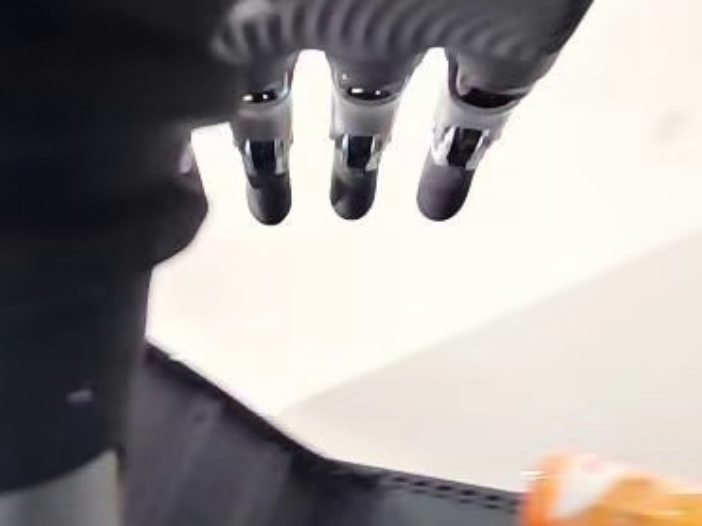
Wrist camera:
Q1. How long would a straight line from the surface at [152, 252] to the surface at [354, 33] be?
[1] 0.040 meters
[2] 0.019 meters
[3] 0.181 meters
[4] 0.086 meters
A1. [1] 0.040 meters

Q2. How long would a straight line from the surface at [668, 67] to the surface at [642, 212] be?
[1] 0.104 meters
[2] 0.175 meters
A2. [1] 0.104 meters

Q3. How long would a straight line from the surface at [69, 521] to the surface at [59, 265] be?
[1] 0.035 meters
[2] 0.064 meters
A3. [1] 0.035 meters

Q4. Relative to the camera, is the surface at [354, 33] farther off than the surface at [67, 207]?
[1] Yes
[2] No
A4. [1] Yes

Q5. For this photo, is the surface at [668, 67] or the surface at [59, 265] closer to the camera?
[1] the surface at [59, 265]
[2] the surface at [668, 67]
A5. [1] the surface at [59, 265]

Q6. What's the range from the camera to the surface at [69, 521]?
[1] 0.122 meters
[2] 0.234 meters
[3] 0.064 meters
A6. [3] 0.064 meters

